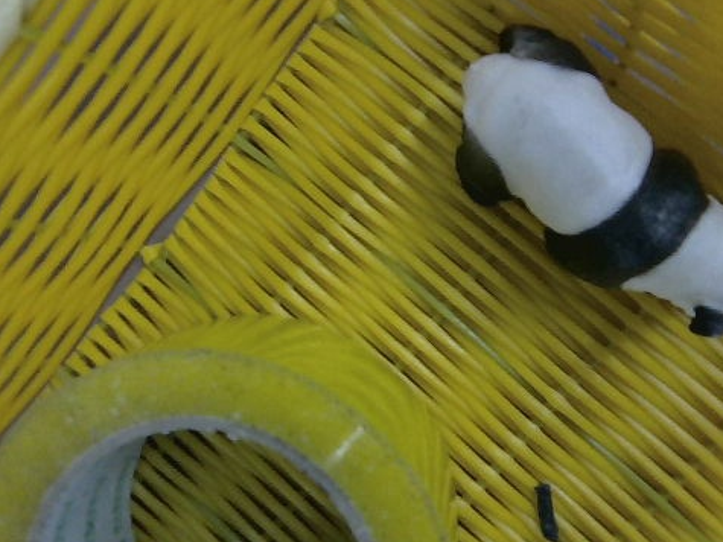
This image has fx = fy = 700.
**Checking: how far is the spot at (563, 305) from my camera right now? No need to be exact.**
186 mm

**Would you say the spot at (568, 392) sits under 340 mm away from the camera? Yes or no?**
yes

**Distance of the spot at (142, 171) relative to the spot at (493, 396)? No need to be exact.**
110 mm

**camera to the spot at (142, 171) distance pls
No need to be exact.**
183 mm

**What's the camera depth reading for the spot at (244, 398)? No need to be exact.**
148 mm

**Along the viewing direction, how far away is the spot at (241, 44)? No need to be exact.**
178 mm

